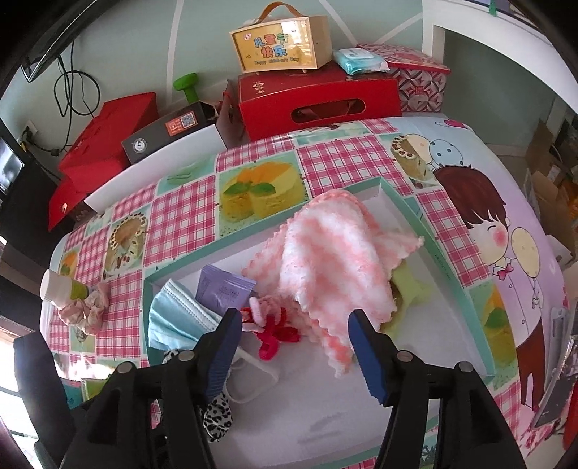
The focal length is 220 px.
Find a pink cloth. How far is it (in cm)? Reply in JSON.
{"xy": [330, 262], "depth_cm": 16.6}
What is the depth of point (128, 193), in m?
0.386
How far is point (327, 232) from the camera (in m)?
0.168
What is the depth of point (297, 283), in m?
0.157
